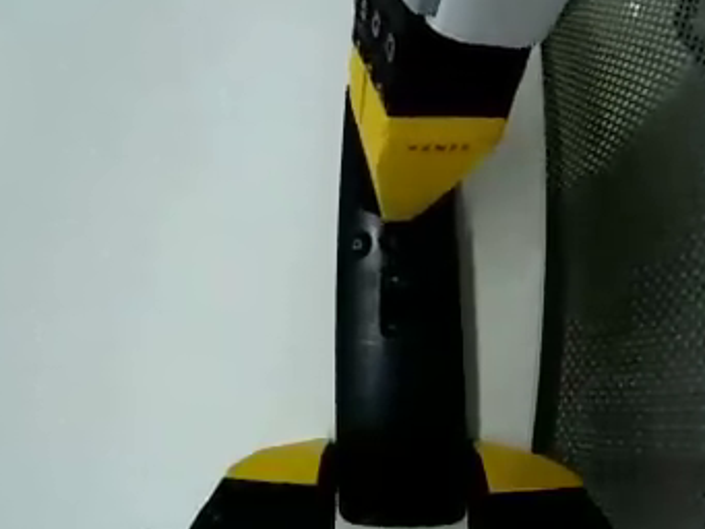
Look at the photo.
(1) What's the camera depth reading for the point at (58, 327) in centimeters? A rough figure will do.
Solution: 15 cm.
(2) Please report the distance between the lens and the point at (69, 434). (Unit: centimeters) A rough figure will do.
Solution: 14 cm.
(3) What's the range from the camera to the point at (104, 494) in centimeters? A rough figure will do.
Solution: 13 cm.
(4) How far is the point at (247, 91) beyond the point at (488, 323) as seen from the camera in centimeters? A rough figure will do.
Solution: 4 cm.
(5) In this image, is the point at (387, 269) over 6 cm away from the camera? True or false?
Solution: True.
(6) How far does the point at (517, 468) lie from the point of view of this shot in centimeters? A rough figure will do.
Solution: 9 cm.
